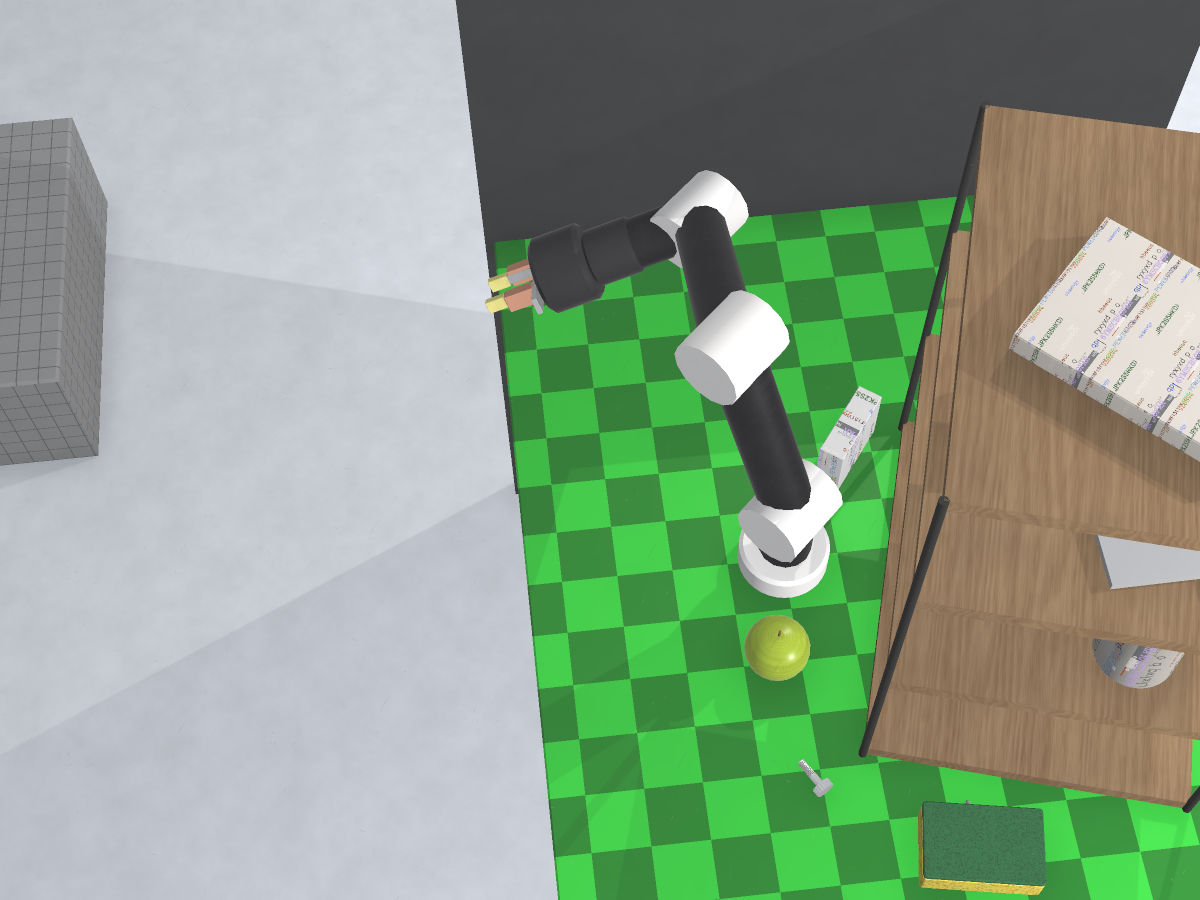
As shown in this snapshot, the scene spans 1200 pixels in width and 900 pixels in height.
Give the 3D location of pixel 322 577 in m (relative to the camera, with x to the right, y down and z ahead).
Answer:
(-0.396, 0.182, 2.535)

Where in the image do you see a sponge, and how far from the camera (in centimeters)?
(981,848), 166.2 centimeters

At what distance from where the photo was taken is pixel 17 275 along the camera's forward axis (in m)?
2.542

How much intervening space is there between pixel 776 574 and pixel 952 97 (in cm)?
56.1

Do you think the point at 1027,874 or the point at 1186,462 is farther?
the point at 1027,874

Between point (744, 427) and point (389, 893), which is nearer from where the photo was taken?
point (744, 427)

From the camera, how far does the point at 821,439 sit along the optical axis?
75.79 inches

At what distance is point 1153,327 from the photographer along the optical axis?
1337mm

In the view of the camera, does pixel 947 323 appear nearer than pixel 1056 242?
No

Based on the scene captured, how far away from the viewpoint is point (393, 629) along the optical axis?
2.494 meters

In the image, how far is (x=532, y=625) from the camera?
1.823 m

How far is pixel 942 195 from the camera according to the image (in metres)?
2.079

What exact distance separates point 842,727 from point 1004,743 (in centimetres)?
15.7

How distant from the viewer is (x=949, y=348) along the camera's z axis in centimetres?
155.6

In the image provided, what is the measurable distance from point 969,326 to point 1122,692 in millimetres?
417

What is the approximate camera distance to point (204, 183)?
2.891 meters

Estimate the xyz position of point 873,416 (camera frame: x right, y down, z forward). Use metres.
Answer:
(0.289, -0.035, 1.877)

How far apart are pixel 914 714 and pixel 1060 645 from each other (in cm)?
20.2
